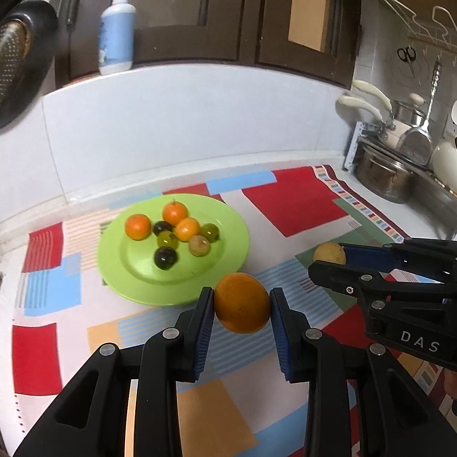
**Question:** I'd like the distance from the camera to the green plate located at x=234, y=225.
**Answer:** 32.1 cm

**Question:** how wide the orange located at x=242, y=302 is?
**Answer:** 3.0 cm

